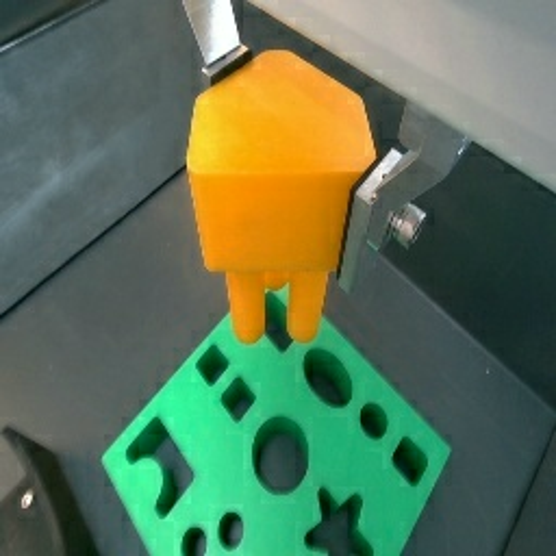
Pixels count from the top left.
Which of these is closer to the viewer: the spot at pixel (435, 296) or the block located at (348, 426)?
The block located at (348, 426)

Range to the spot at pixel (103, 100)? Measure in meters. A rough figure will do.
0.46 meters

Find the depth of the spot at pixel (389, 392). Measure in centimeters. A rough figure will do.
33 centimeters

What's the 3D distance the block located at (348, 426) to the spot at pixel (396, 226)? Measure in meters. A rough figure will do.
0.24 meters

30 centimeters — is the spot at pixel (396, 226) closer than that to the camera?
Yes

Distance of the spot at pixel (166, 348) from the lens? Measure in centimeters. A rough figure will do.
41 centimeters

